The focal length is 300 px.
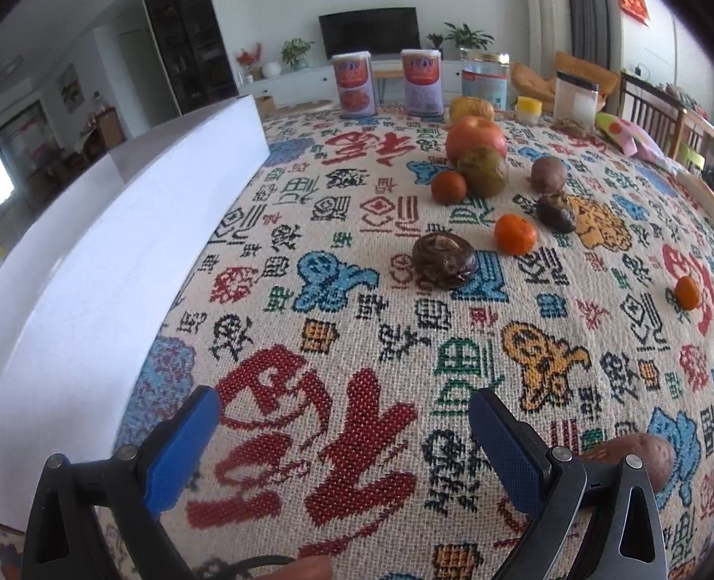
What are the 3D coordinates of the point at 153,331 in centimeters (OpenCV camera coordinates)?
(-15.7, 3.1, 19.1)

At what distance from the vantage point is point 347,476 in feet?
0.40

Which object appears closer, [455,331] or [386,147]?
[455,331]

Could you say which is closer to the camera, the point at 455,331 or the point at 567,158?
the point at 455,331

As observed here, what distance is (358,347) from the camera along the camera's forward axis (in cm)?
17.1

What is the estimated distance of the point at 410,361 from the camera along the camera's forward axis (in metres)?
0.16

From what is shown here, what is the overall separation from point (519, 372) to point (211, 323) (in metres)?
0.20

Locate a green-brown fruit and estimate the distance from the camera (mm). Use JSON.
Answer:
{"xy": [482, 171], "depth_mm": 232}

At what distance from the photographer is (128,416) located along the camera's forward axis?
0.15 meters

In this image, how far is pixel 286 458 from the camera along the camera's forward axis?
13.1 centimetres

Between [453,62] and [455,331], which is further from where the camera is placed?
[453,62]

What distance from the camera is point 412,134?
0.39 meters

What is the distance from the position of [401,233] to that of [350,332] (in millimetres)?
99

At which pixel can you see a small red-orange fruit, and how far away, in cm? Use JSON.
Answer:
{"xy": [449, 187], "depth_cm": 24.2}

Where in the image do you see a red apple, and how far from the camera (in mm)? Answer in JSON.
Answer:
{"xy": [475, 136], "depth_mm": 258}

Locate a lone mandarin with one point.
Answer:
(687,291)

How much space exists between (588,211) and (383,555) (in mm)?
336

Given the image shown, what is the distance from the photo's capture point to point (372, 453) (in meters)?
0.13

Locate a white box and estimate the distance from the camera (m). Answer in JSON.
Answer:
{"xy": [118, 273], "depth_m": 0.157}

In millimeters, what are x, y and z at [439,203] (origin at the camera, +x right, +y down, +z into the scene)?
(75, -79, 259)

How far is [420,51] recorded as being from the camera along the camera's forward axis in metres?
0.36

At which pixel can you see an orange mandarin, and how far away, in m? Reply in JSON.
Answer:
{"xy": [514, 234], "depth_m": 0.192}

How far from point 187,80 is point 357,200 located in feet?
11.52
